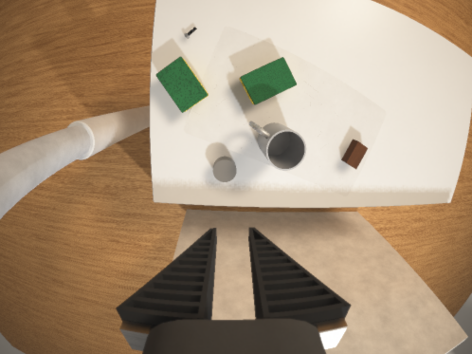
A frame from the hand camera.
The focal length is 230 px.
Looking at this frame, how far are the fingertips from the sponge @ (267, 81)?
32.9 cm.
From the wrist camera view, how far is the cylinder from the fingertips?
31.1 cm.
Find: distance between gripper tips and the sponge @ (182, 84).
32.6 cm.
